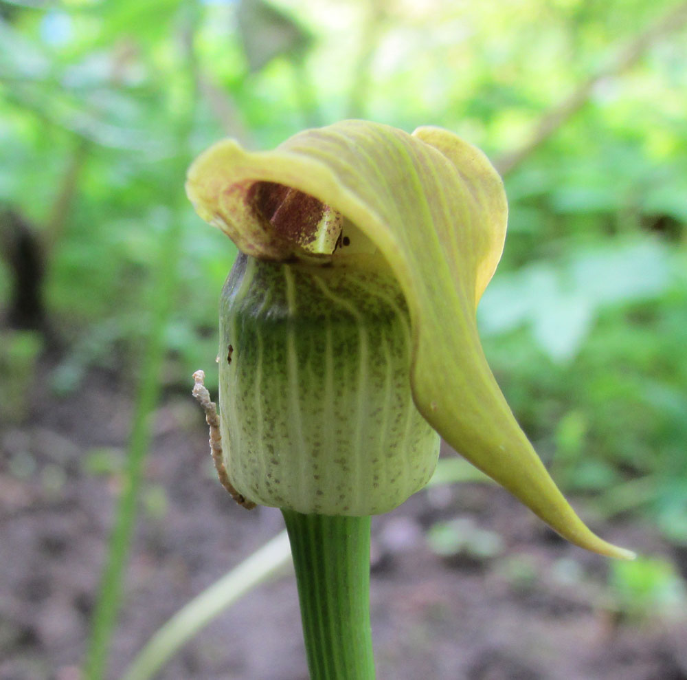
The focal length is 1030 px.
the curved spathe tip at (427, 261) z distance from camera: 0.070 metres
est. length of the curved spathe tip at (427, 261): 0.036 metres
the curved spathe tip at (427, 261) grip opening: 0.017 metres
